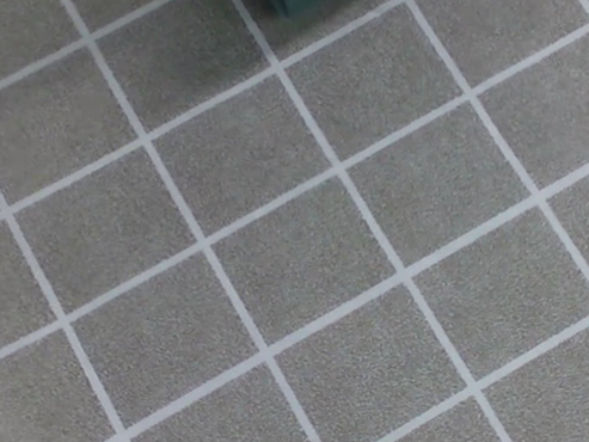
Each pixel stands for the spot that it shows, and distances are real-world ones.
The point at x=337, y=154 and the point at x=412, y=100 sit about 3 cm from each other.
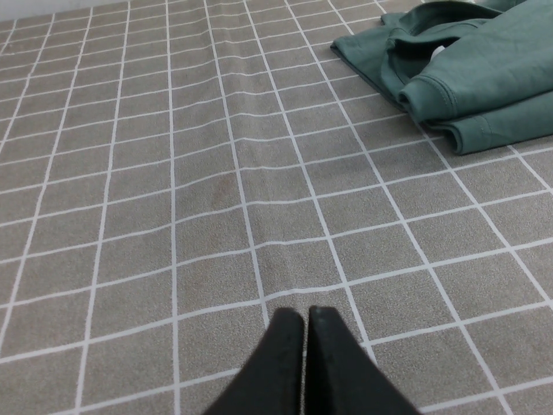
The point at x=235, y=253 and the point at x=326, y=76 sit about 23 cm from each other.
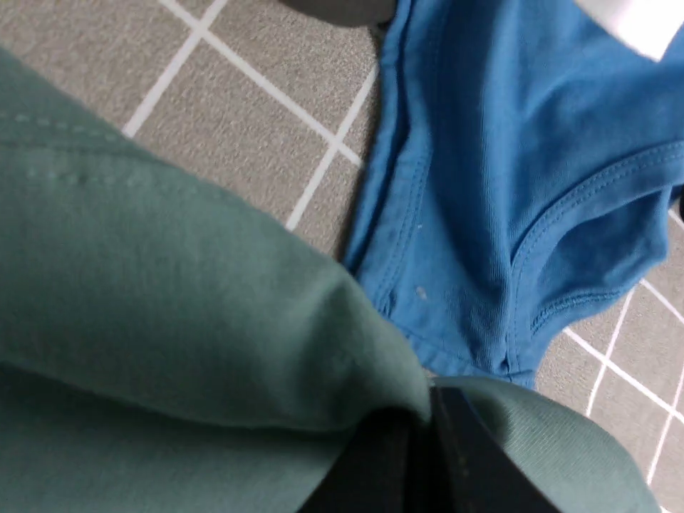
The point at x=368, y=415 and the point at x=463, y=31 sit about 14 cm from each other.
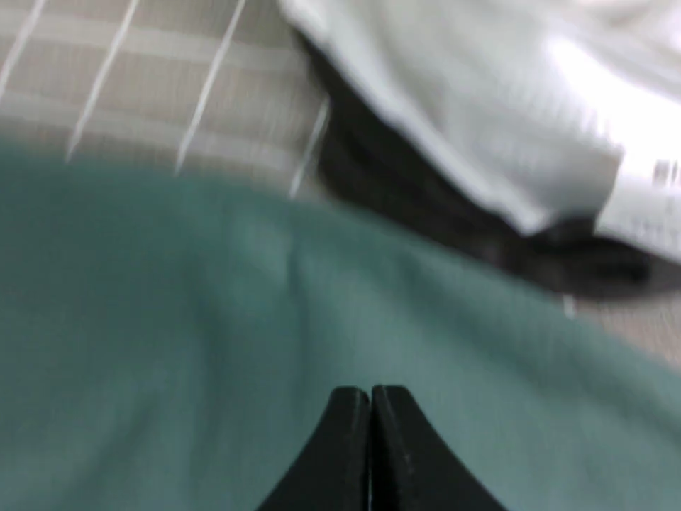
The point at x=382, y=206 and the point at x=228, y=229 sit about 6 cm from each other.
